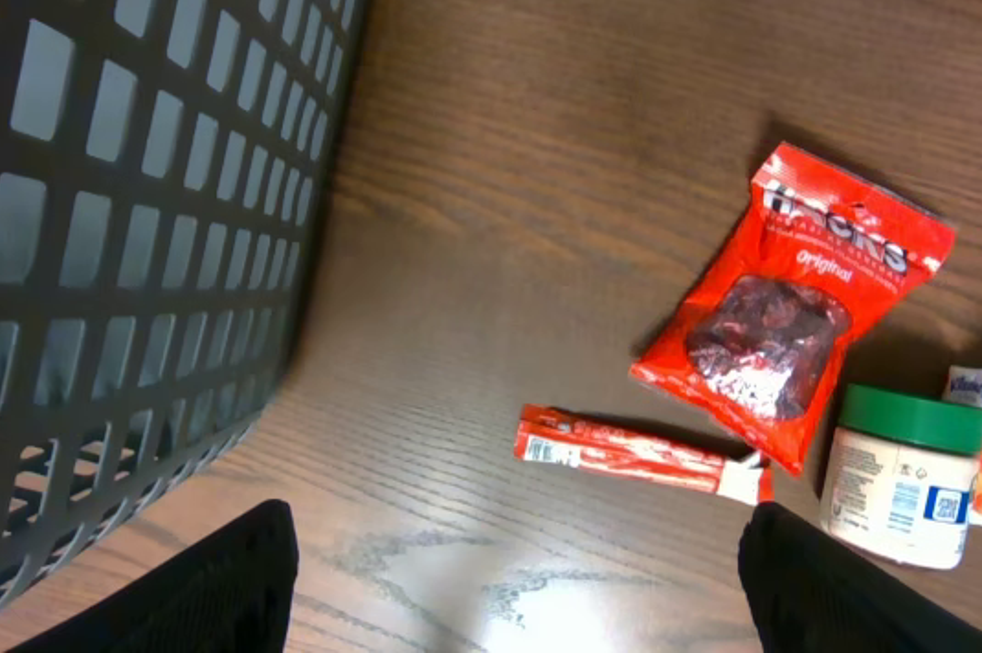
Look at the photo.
What's the left-right separation from the fingertips to the red bag at x=834, y=246? Use a full sentence.
Relative to the jaws, the side-to-side position of the red bag at x=834, y=246 is 17.4 centimetres right.

How far forward along the tool axis does the red bag at x=834, y=246 sit relative to the gripper's fingertips? Use a full sentence.
The forward offset of the red bag at x=834, y=246 from the gripper's fingertips along the approach axis is 23.8 centimetres.

